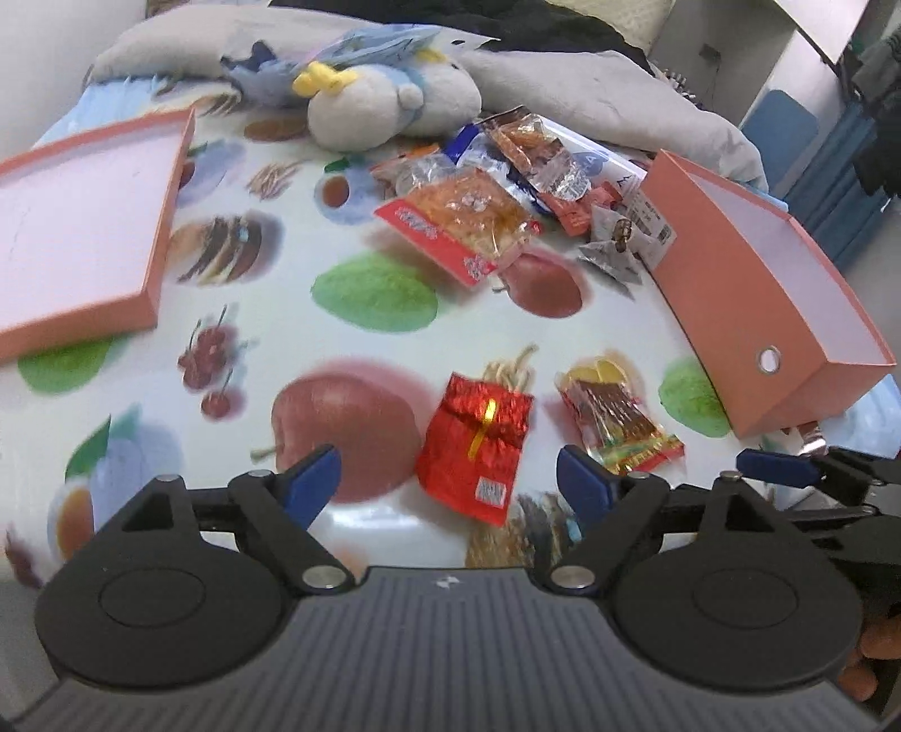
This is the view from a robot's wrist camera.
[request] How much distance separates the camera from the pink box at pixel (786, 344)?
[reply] Around 26.2 cm.
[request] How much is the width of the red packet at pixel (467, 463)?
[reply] Around 5.1 cm.
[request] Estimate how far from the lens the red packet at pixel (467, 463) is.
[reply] Around 20.9 cm.
